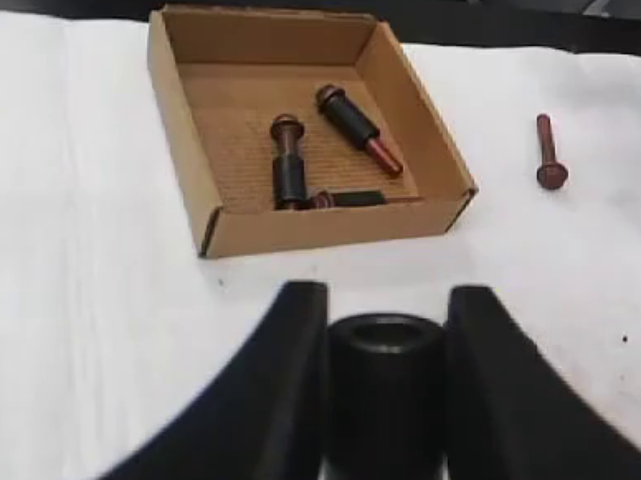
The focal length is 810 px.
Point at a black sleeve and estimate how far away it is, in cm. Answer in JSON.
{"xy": [380, 409], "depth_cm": 10.4}
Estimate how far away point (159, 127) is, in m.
0.462
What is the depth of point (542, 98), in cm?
61.8
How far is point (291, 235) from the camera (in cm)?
41.7
